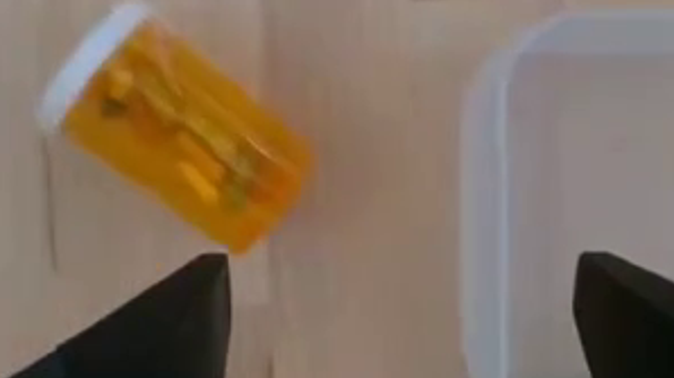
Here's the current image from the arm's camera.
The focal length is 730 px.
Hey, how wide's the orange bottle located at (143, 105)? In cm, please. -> ~4.0 cm
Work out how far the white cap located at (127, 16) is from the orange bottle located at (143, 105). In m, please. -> ~0.023 m
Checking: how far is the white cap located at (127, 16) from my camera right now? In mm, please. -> ~187 mm
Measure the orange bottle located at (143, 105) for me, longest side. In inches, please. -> ~2.8 in
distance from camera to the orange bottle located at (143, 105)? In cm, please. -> ~18.8 cm
